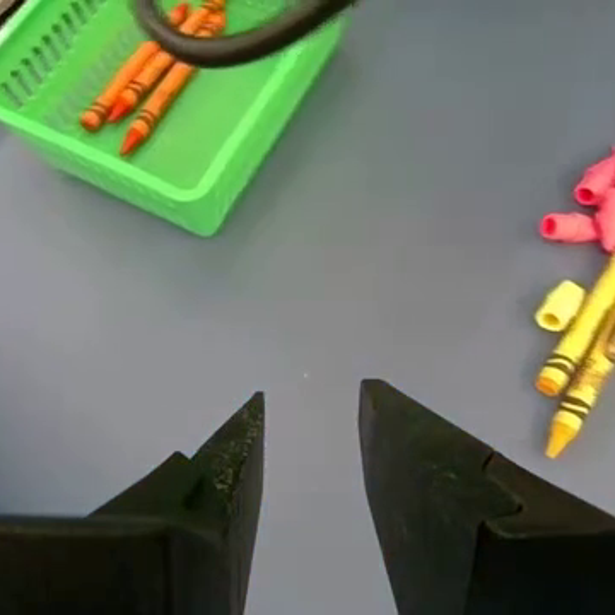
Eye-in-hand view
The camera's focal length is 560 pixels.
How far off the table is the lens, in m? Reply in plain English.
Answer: The camera is 0.21 metres above the table.
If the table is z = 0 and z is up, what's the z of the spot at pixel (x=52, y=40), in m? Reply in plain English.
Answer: Measured up from the table, the spot at pixel (x=52, y=40) is at 0.04 metres.
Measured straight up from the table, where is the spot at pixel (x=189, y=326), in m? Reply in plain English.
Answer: Relative to the table, the height of the spot at pixel (x=189, y=326) is 0.00 metres.
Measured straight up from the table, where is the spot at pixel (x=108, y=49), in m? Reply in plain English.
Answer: Relative to the table, the height of the spot at pixel (x=108, y=49) is 0.02 metres.
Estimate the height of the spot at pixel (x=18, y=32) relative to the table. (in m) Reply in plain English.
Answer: Measured up from the table, the spot at pixel (x=18, y=32) is at 0.06 metres.
